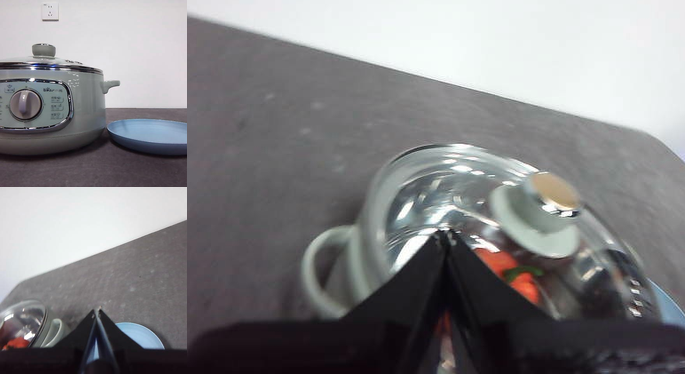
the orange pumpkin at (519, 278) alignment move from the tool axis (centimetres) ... 6.0 right, then 12.9 down
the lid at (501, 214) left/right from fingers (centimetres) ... 3.9 right
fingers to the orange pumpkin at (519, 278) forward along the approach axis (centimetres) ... 15.4
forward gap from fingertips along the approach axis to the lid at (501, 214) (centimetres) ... 13.7
